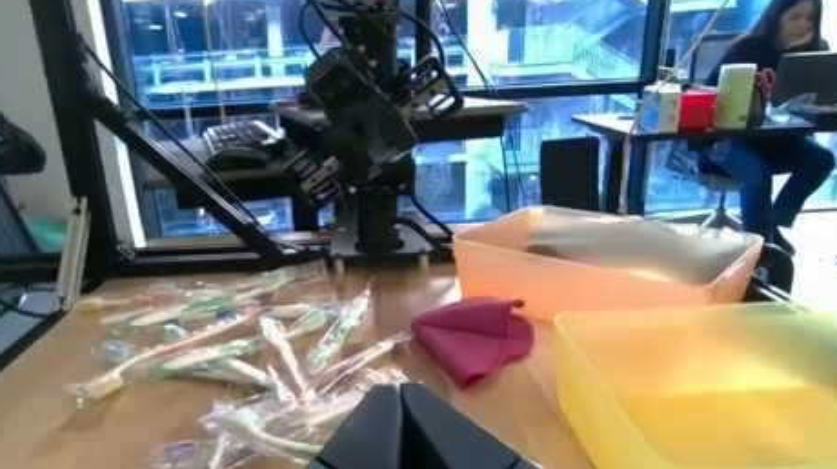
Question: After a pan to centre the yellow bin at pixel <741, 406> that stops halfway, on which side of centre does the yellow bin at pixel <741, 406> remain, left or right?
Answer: right

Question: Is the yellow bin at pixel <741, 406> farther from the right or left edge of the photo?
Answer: left

